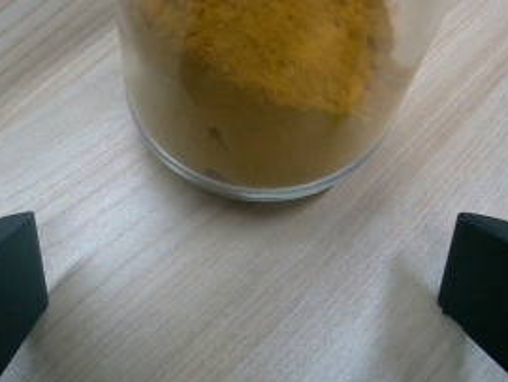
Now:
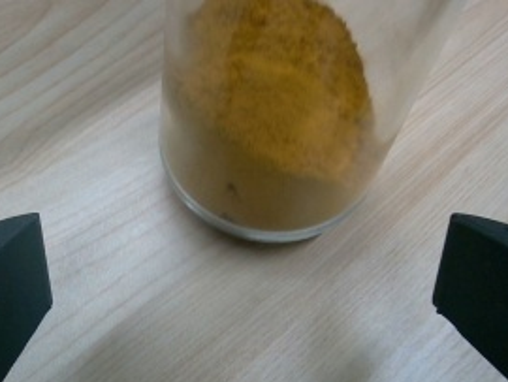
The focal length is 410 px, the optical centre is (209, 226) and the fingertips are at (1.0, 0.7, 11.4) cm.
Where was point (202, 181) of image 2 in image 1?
[175, 128]
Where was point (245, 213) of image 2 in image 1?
[235, 167]
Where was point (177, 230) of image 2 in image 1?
[157, 195]
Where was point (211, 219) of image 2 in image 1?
[196, 178]
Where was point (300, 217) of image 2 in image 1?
[305, 166]
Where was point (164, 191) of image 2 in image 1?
[139, 149]
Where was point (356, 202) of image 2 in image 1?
[374, 143]
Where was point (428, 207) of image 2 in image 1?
[459, 147]
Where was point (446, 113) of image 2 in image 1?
[475, 33]
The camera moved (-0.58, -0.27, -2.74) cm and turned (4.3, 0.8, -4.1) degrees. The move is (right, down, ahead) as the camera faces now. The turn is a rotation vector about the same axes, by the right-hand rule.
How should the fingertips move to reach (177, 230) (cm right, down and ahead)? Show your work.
Same point in image 1: (157, 195)
Lens distortion: small
With the camera's turn undone = (157, 195) rotated by (-4.3, -0.8, 4.1) degrees = (153, 222)
Shift in x = 153 - 177 = -24 px
Pixels from centre = 153 - 209 = -56 px
Depth = (focal length * move right - pixels from centre * move ahead) / shift = (410 * (-0.58) - (-56) * (-2.74)) / (-24) = (-237.8 - 153.44) / (-24) = -391.24 / (-24) = 16.3 cm
Right of the camera = (x - centre x) * depth / focal length = (177 - 209) * 16.3 / 410 = -1.3 cm
Down from the camera = (y - centre y) * depth / focal length = (230 - 226) * 16.3 / 410 = 0.2 cm
From the fingertips = (right, down, depth) - fingertips = (-1.3, 0.2, 16.3) - (1.0, 0.7, 11.4) = (-2.3, -0.5, 4.9) cm
Would closing now pinch that exact spot? no
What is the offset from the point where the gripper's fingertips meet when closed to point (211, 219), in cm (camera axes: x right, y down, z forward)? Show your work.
Same point in image 1: (196, 178)
Lens distortion: small
With the camera's turn undone = (196, 178) rotated by (-4.3, -0.8, 4.1) degrees = (193, 208)
Shift in x = 193 - 211 = -18 px
Pixels from centre = 193 - 209 = -16 px
Depth = (focal length * move right - pixels from centre * move ahead) / shift = (410 * (-0.58) - (-16) * (-2.74)) / (-18) = (-237.8 - 43.84) / (-18) = -281.64 / (-18) = 15.6 cm
Right of the camera = (x - centre x) * depth / focal length = (211 - 209) * 15.6 / 410 = 0.1 cm
Down from the camera = (y - centre y) * depth / focal length = (219 - 226) * 15.6 / 410 = -0.3 cm
From the fingertips = (right, down, depth) - fingertips = (0.1, -0.3, 15.6) - (1.0, 0.7, 11.4) = (-0.9, -1.0, 4.2) cm
Would closing now pinch that exact spot? no
